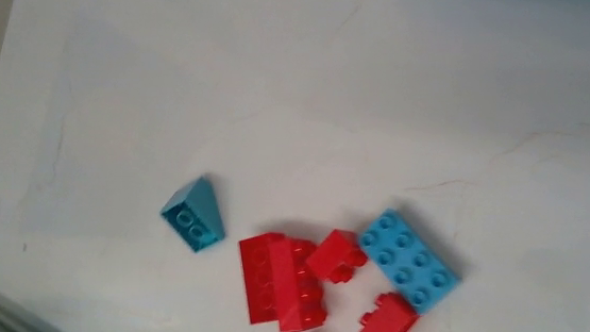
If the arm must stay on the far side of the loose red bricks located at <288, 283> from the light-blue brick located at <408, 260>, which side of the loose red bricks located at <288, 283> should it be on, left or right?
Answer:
Left.
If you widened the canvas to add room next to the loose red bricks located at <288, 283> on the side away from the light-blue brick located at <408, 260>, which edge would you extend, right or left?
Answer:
Left.
